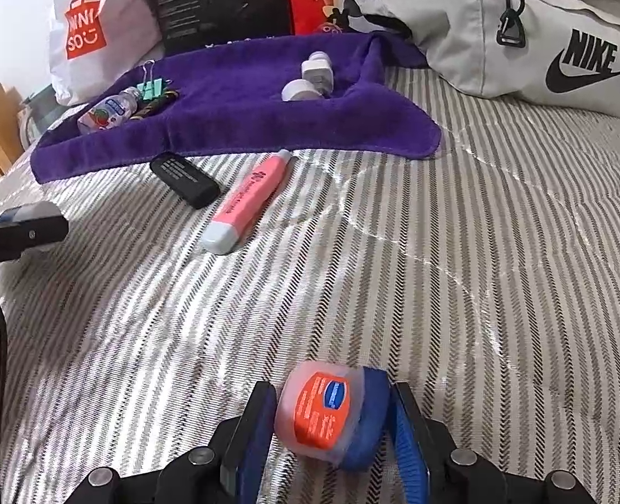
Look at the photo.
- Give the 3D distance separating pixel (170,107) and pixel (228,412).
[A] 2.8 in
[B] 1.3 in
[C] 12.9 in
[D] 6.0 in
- C
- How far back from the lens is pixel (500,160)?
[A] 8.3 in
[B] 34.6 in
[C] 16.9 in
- A
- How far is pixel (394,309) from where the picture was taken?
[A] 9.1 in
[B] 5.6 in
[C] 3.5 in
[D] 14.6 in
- B
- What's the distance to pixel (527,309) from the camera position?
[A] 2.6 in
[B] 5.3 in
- B
